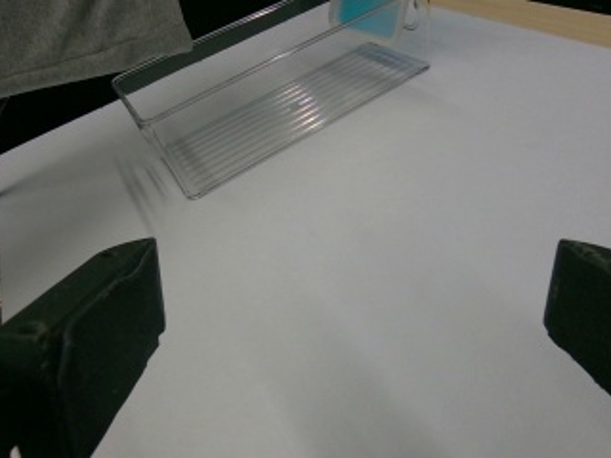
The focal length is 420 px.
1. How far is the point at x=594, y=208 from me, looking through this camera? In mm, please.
The point at x=594, y=208 has a depth from the camera of 230 millimetres.
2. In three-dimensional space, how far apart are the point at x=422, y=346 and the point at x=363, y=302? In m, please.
The point at x=422, y=346 and the point at x=363, y=302 sit about 0.040 metres from each other.
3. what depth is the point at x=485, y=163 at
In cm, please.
The estimated depth of the point at x=485, y=163 from the camera is 27.6 centimetres.
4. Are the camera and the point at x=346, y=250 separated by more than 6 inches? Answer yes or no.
Yes
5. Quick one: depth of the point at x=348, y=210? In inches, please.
In this image, the depth of the point at x=348, y=210 is roughly 10.8 inches.
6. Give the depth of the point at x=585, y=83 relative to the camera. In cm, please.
The point at x=585, y=83 lies at roughly 31.0 centimetres from the camera.
